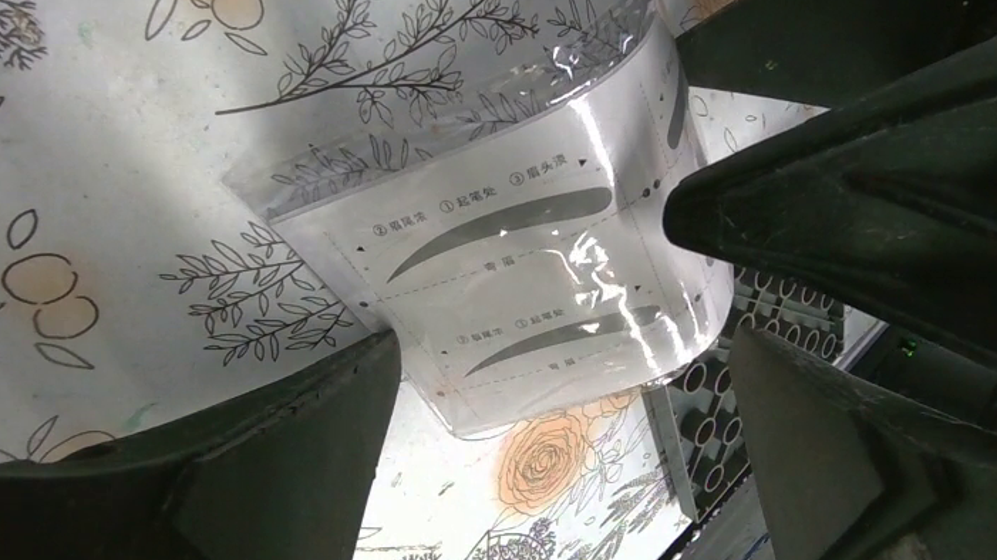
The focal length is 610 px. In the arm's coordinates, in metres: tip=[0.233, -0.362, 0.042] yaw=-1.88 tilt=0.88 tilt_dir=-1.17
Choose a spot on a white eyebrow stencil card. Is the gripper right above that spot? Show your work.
White eyebrow stencil card: at (534, 276)
Where the gripper would land: (561, 343)
Offset right in the picture ≈ -0.009 m
Offset up in the picture ≈ 0.020 m
Picture right, in the arm's axes = (cos(yaw), sin(yaw)) = (cos(-1.88), sin(-1.88)) = (-0.304, -0.953)
Picture up, in the arm's axes = (-sin(yaw), cos(yaw)) = (0.953, -0.304)
Move = offset right * picture right + offset up * picture up = -0.009 * (-0.304, -0.953) + 0.020 * (0.953, -0.304) = (0.022, 0.002) m
New position = tip + move = (0.233, -0.362) + (0.022, 0.002) = (0.255, -0.360) m
Length of the move = sqrt(0.022^2 + 0.002^2) = 0.022 m
Lined up (within 0.02 m)? 0.022 >= 0.02, so no
